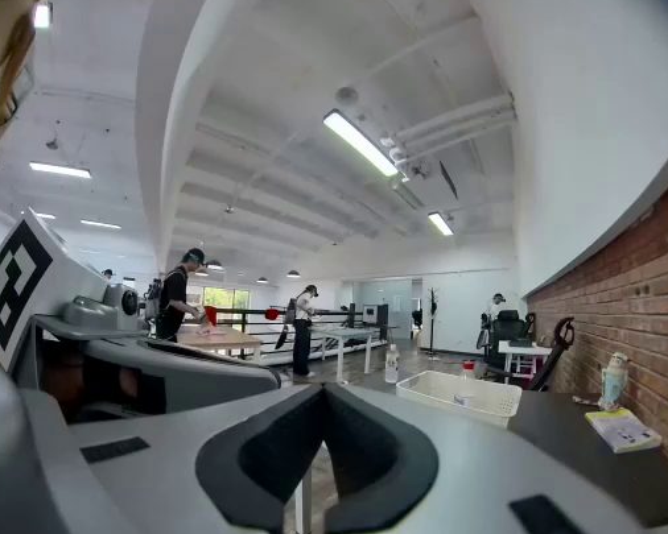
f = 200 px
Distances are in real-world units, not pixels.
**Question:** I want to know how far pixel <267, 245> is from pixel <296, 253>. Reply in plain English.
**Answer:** Pixel <296, 253> lies at a distance from pixel <267, 245> of about 1.04 metres.

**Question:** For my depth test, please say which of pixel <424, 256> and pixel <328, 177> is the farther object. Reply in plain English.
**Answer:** Between pixel <424, 256> and pixel <328, 177>, the one lying at greater depth is pixel <424, 256>.

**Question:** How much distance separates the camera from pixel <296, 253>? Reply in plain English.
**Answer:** The depth of pixel <296, 253> is 6.84 metres.

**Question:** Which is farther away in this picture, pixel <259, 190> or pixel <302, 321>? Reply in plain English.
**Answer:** Ranking pixel <259, 190> and pixel <302, 321> by depth, the farther comes out as pixel <259, 190>.

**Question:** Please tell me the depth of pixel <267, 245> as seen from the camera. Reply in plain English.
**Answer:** From the viewpoint of this photo, pixel <267, 245> is 6.42 metres away.

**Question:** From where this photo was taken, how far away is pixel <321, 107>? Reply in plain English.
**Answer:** The range from the camera to pixel <321, 107> is 2.10 metres.

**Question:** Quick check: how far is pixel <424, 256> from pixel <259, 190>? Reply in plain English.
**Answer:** The distance separating pixel <424, 256> and pixel <259, 190> is roughly 4.64 metres.

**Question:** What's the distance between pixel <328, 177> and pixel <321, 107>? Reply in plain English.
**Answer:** Straight-line distance, pixel <328, 177> to pixel <321, 107>: 1.50 metres.

